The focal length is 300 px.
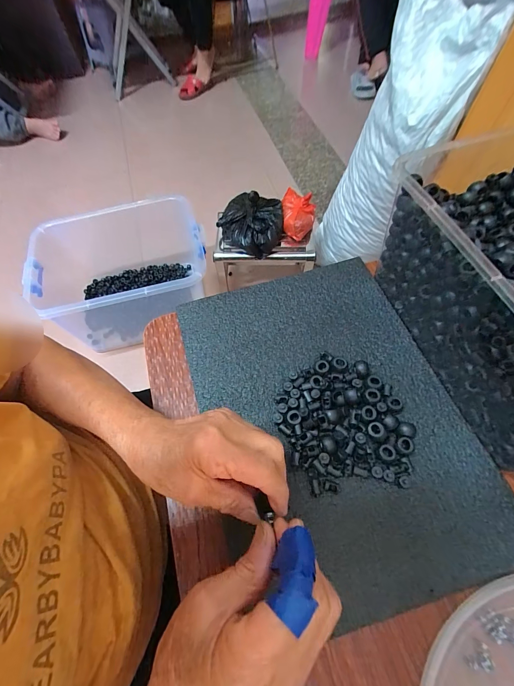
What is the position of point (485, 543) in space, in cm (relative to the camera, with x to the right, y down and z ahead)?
(18.5, 16.5, 25.8)

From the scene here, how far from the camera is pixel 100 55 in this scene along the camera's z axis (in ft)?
6.250

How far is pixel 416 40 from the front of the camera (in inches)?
21.01

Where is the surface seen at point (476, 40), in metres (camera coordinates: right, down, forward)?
(0.319, -0.443, 0.465)

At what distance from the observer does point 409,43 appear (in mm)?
535

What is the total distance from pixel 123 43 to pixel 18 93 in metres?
0.686

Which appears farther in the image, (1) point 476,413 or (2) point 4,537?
(1) point 476,413

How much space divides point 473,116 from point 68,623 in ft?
2.605

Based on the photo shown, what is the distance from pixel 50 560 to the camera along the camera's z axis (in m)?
0.210

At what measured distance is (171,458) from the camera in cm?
19.9

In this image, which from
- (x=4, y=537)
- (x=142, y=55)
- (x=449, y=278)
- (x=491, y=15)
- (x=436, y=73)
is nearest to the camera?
(x=4, y=537)

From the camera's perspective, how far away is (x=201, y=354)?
1.113ft

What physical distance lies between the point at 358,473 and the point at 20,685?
0.269 metres

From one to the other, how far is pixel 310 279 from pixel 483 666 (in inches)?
14.31

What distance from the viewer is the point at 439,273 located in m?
0.282

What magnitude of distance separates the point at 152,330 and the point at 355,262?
276mm

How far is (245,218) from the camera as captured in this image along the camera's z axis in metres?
0.824

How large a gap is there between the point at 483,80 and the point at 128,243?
99.1 centimetres

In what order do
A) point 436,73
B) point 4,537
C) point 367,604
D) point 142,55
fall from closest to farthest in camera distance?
point 4,537, point 367,604, point 436,73, point 142,55

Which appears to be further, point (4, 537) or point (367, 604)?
point (367, 604)

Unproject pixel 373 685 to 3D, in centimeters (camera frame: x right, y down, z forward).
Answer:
(8.4, 25.1, 22.5)

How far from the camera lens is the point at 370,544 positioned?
25.9 cm

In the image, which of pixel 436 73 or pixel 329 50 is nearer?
pixel 436 73
